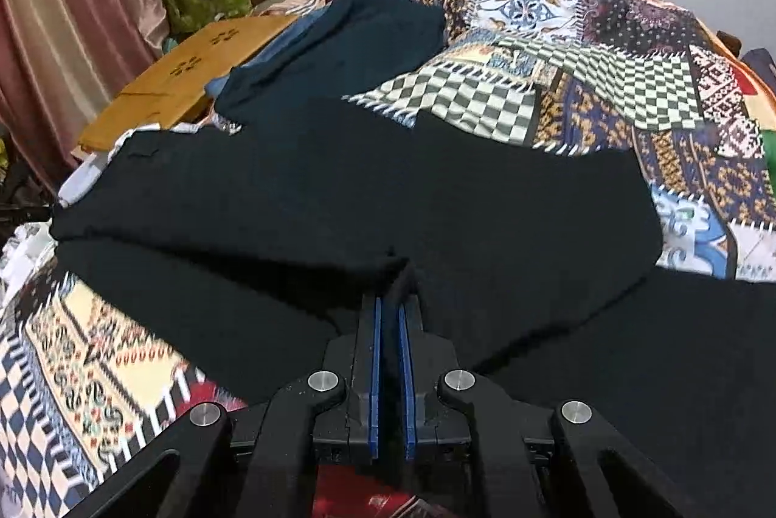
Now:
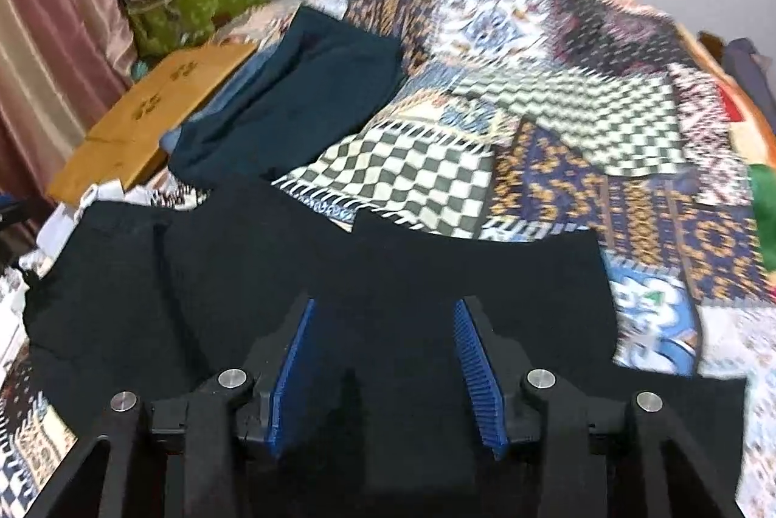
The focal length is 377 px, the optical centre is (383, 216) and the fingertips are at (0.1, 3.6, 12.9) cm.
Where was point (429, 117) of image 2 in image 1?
[477, 60]
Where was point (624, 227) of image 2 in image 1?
[654, 163]
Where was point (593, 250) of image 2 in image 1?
[632, 166]
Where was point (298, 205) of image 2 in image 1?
[364, 111]
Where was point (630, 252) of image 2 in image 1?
[661, 180]
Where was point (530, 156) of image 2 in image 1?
[569, 97]
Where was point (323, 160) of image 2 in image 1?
[379, 91]
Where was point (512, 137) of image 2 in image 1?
[552, 81]
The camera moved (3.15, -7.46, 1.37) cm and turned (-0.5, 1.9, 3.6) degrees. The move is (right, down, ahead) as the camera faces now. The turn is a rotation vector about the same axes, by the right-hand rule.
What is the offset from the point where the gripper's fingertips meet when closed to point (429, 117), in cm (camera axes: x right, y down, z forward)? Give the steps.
Match in image 1: (477, 60)
Lens distortion: too large to triangulate
Depth: about 33.7 cm
Right of the camera: about 4.2 cm
Down from the camera: about -9.1 cm
Offset = (right, down, depth) - fingertips = (4.2, -9.1, 33.7) - (0.1, 3.6, 12.9) = (4.1, -12.7, 20.8) cm
Would closing now pinch that exact spot? no
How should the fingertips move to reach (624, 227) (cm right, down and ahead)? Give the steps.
Match in image 1: (654, 163)
Lens distortion: too large to triangulate
Depth: about 26.8 cm
Right of the camera: about 20.1 cm
Down from the camera: about 0.9 cm
Offset = (right, down, depth) - fingertips = (20.1, 0.9, 26.8) - (0.1, 3.6, 12.9) = (20.0, -2.7, 13.9) cm
Would closing now pinch that exact spot? no
